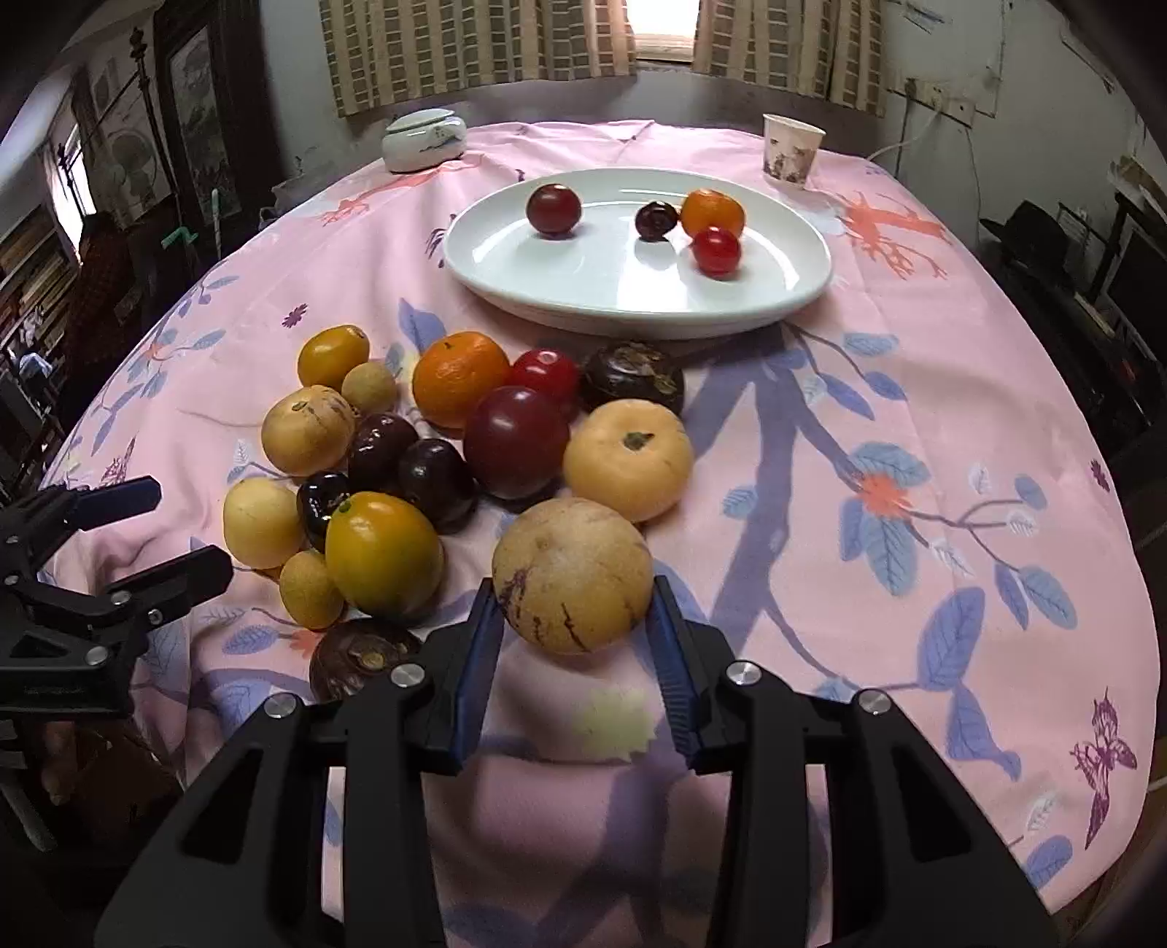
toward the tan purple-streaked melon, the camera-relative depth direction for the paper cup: closer
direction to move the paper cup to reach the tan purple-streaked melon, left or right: left
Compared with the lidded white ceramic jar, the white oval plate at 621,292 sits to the right in the photo.
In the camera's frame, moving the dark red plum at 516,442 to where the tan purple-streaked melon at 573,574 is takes 2.0 centimetres to the right, 3.4 centimetres down and 5.4 centimetres back.
